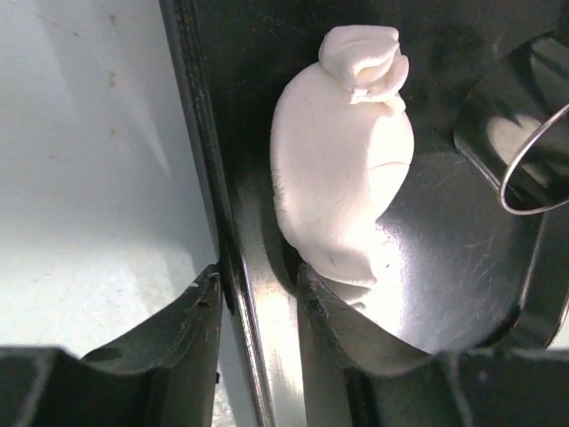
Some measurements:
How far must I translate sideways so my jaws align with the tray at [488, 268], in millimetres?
Right by 140 mm
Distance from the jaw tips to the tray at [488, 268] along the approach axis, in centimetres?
6.4 cm
